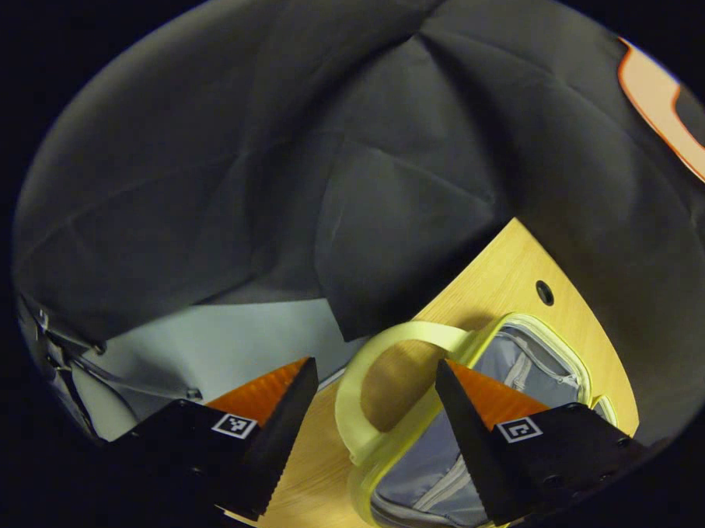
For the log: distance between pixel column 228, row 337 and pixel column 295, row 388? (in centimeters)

I get 79.4 cm.

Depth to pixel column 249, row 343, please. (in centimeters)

Around 76.5 cm.

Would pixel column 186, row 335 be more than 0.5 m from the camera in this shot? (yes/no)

yes

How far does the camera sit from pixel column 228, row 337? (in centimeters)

75.1 cm, roughly.

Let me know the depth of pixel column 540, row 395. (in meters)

About 0.195 m from the camera.

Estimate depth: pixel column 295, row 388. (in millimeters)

Roughly 105 mm from the viewpoint.

